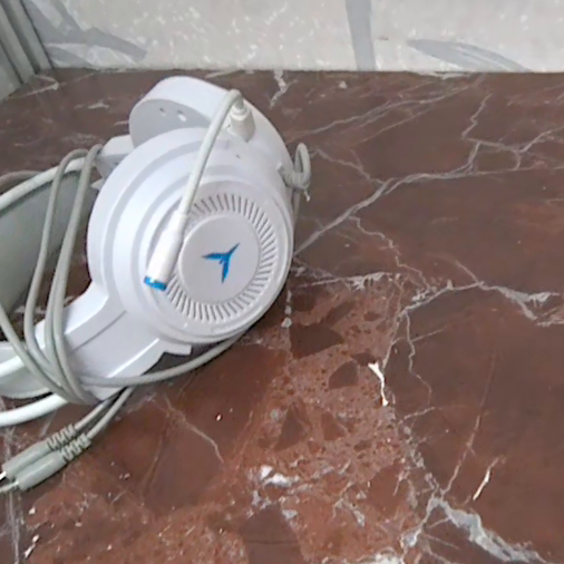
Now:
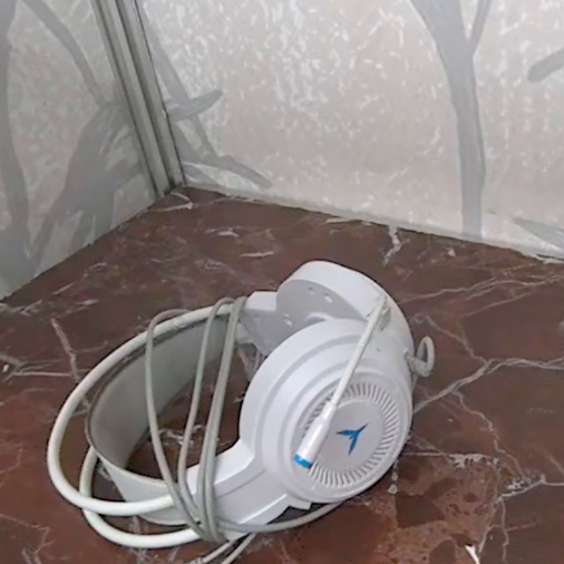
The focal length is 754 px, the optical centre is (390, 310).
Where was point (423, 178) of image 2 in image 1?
[305, 13]
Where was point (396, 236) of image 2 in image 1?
[282, 79]
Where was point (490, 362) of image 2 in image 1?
[389, 182]
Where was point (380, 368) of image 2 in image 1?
[243, 176]
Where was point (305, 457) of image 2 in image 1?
[157, 278]
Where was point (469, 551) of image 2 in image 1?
[372, 368]
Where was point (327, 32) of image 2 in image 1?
out of view
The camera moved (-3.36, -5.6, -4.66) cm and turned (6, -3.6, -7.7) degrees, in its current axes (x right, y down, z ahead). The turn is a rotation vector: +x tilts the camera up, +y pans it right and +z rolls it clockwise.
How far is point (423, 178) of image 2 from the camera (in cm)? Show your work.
Same point in image 1: (305, 13)
Lens distortion: small, but non-square pixels can throw off triangulation
Depth by eye ≈ 70.0 cm
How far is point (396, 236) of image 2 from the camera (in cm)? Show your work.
Same point in image 1: (282, 79)
Lens distortion: small, but non-square pixels can throw off triangulation
Depth by eye ≈ 67.6 cm
